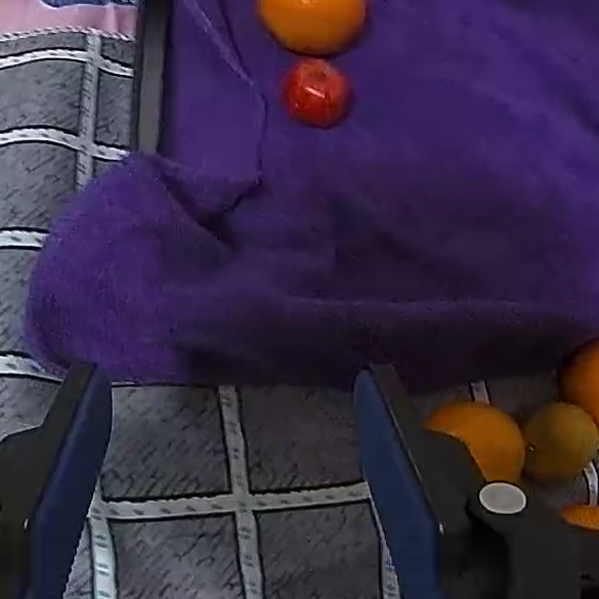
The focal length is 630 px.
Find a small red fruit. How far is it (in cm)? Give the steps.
Pixel: (313, 87)
Edge pixels: (285, 79), (348, 106)
Size in pixels = √((348 - 285)² + (106 - 79)²) = 69 px
True size ≈ 2.5 cm
Depth = focal length × true size / size in pixels = 630 × 2.5 / 69 = 22.8 cm
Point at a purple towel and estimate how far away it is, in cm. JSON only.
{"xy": [489, 216], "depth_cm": 22.7}
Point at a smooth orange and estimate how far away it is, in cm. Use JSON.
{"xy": [489, 434], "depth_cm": 15.8}
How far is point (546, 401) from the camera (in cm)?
19.6
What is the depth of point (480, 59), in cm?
27.5
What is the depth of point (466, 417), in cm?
16.1
